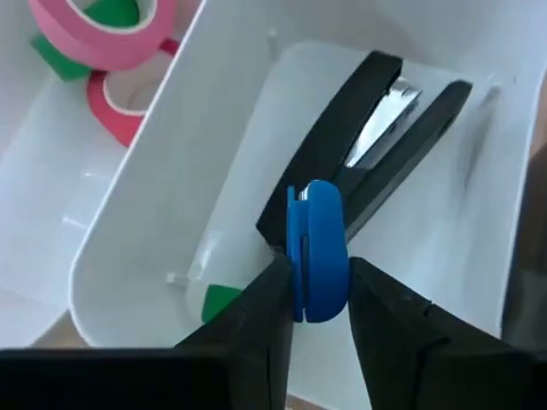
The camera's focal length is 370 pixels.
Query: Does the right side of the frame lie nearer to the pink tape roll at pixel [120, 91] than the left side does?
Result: no
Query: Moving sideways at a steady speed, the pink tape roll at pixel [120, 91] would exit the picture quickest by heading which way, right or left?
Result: left
